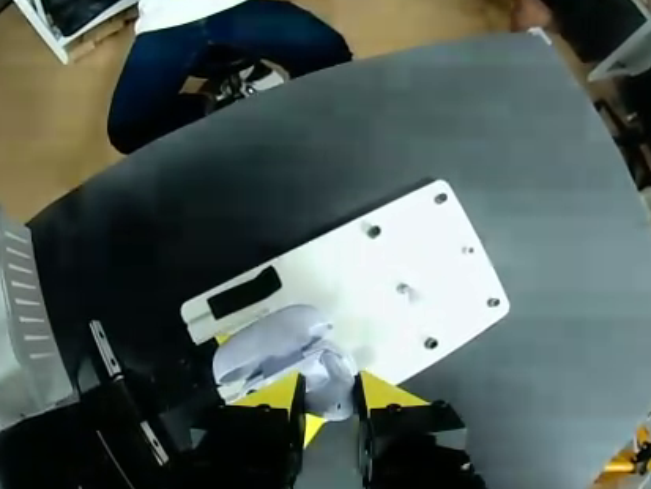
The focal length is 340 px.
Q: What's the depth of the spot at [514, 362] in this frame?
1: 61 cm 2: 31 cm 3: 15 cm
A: 2
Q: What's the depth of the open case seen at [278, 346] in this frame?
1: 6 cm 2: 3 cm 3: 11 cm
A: 3
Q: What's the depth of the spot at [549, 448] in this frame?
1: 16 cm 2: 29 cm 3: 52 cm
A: 2
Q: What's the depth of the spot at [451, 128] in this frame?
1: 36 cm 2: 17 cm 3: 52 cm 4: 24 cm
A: 1
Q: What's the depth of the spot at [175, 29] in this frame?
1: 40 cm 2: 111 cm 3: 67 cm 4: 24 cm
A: 3
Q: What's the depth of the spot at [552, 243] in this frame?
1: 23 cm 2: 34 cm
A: 2
